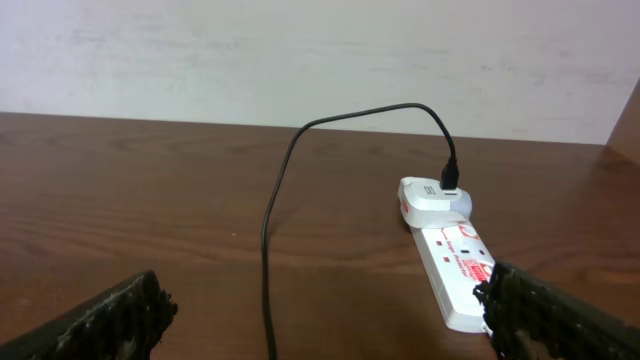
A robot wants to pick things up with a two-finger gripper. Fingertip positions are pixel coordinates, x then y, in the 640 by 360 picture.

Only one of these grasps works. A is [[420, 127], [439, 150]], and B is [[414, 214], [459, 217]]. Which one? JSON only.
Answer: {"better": "A", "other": "too_narrow"}

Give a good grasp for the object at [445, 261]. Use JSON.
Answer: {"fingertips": [[398, 213], [476, 217]]}

